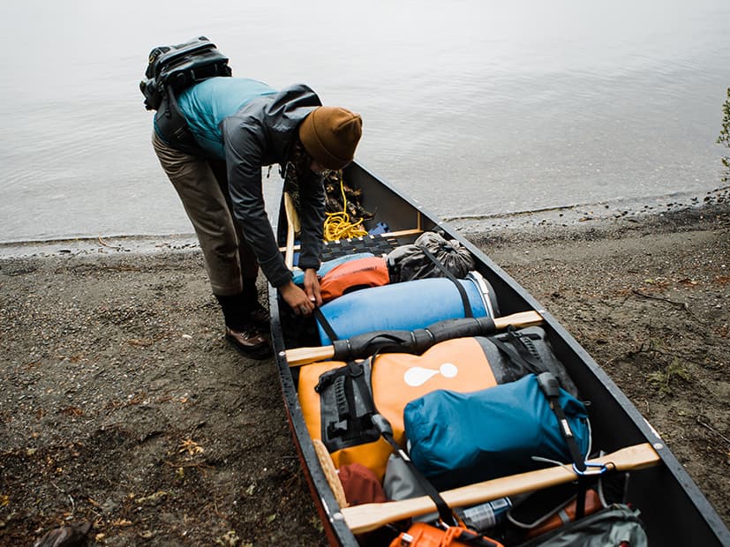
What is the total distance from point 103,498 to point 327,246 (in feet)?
7.29

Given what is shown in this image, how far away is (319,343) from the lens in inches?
142

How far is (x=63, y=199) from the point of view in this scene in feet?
27.4

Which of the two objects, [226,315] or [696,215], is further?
[696,215]

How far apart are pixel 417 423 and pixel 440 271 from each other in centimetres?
153

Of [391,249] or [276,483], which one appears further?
[391,249]

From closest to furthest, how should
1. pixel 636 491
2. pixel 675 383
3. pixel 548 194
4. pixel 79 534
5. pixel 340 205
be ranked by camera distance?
pixel 636 491 → pixel 79 534 → pixel 675 383 → pixel 340 205 → pixel 548 194

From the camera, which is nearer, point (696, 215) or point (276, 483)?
point (276, 483)

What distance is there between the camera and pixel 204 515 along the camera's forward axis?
313 cm

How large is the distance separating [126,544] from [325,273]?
184 centimetres

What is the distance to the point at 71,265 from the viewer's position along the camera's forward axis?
6128mm

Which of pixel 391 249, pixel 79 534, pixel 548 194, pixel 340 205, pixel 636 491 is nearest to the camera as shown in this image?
pixel 636 491

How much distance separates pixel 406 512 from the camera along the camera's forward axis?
2197mm

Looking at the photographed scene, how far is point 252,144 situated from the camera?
2.82 meters

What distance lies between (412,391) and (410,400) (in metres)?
0.05

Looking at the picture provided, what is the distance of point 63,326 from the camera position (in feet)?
16.1

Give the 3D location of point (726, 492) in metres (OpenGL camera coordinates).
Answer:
(1.83, -1.11, -3.04)

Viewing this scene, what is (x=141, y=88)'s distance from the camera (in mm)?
3632

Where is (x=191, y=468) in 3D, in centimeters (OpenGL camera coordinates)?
(-97, -110, -342)

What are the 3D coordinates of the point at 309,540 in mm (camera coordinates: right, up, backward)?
(-272, -1308, -2971)

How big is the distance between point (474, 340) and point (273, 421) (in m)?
1.50

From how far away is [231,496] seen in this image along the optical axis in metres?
3.24

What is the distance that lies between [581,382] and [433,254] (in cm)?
137
